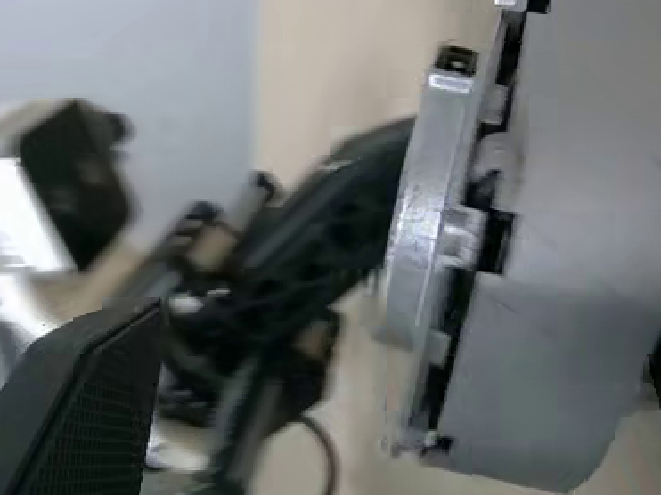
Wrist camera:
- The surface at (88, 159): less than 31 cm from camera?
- yes
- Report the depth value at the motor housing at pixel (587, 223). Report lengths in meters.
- Maybe 0.087 m.
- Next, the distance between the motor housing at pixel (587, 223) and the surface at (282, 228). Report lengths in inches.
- Approximately 3.5 in.
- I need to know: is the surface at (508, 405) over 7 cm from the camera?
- yes
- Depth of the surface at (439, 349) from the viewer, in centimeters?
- The depth is 9.5 cm.
